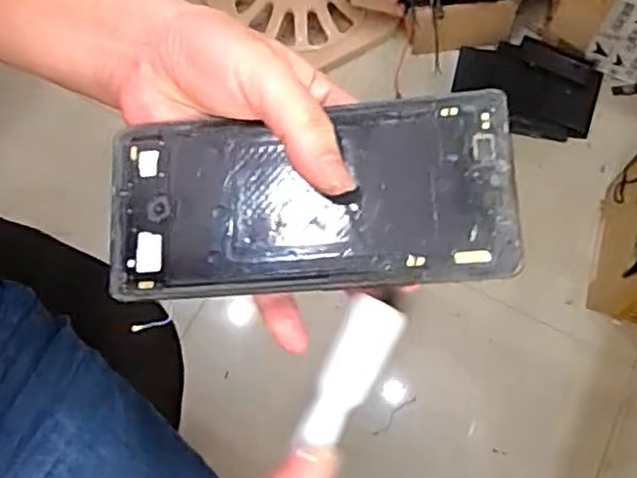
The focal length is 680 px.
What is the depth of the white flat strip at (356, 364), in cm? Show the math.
Edge pixels: (385, 297), (315, 455)
True size ~ 6.0 cm
Size in pixels = sqrt((385 - 315)**2 + (455 - 297)**2) = 173 px
Depth = focal length * true size / size in pixels = 680 * 6.0 / 173 = 23.6 cm
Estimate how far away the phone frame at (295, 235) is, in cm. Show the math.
Edge pixels: (108, 230), (518, 193)
True size ~ 16.4 cm
Size in pixels = sqrt((518 - 108)**2 + (230 - 193)**2) = 412 px
Depth = focal length * true size / size in pixels = 680 * 16.4 / 412 = 27.1 cm
